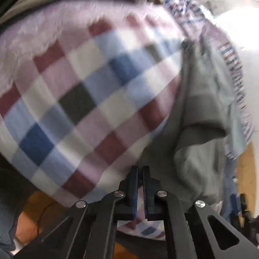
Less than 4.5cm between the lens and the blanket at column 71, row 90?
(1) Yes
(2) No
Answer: 2
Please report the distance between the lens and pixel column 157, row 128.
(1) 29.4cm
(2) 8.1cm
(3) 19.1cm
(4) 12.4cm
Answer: 4
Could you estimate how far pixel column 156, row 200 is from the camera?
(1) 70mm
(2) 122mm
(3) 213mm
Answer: 1
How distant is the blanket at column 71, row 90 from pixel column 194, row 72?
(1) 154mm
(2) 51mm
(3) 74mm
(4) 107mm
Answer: 1
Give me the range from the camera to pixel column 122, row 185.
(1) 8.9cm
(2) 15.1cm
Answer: 1
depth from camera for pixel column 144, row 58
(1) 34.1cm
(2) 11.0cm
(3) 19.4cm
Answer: 2
